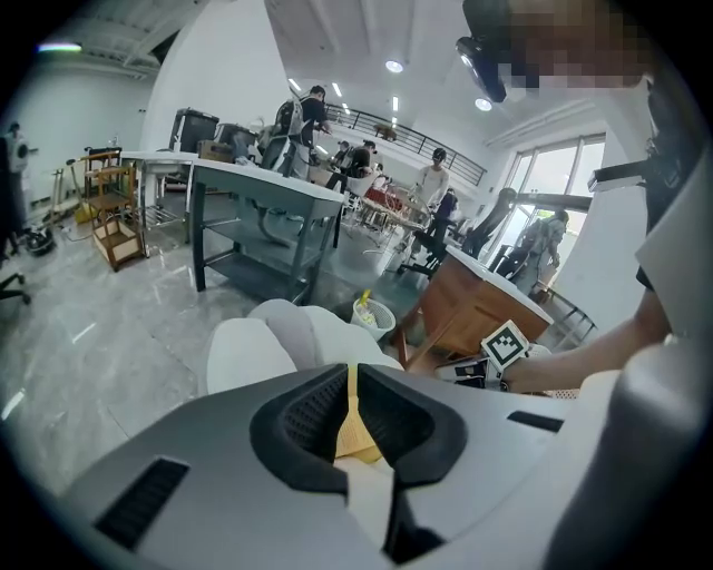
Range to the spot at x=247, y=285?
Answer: approximately 87.9 cm
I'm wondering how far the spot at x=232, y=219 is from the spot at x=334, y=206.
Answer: approximately 72.4 cm
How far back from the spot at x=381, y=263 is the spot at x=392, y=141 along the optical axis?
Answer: approximately 294.8 cm
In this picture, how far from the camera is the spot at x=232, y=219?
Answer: approximately 92.8 cm
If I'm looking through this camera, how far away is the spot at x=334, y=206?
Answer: approximately 79.5 cm
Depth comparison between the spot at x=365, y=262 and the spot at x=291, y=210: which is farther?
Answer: the spot at x=365, y=262
